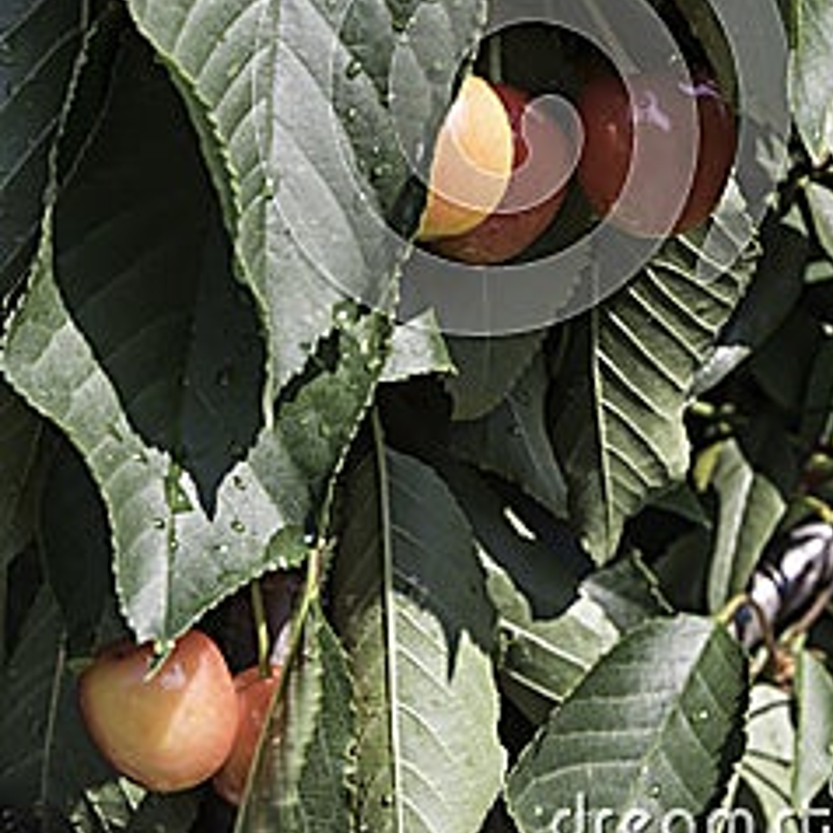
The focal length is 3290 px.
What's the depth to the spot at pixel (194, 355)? Looks like 0.447 meters.
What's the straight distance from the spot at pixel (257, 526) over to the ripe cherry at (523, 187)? Best guess: 0.062 meters.
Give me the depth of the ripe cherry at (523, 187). Somewhere near 0.465 meters.
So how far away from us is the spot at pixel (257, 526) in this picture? Looks like 0.443 meters.
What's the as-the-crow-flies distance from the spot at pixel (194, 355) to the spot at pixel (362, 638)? 0.103 meters
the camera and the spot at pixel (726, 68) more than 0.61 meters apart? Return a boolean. False
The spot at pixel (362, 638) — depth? 0.533 meters or so.
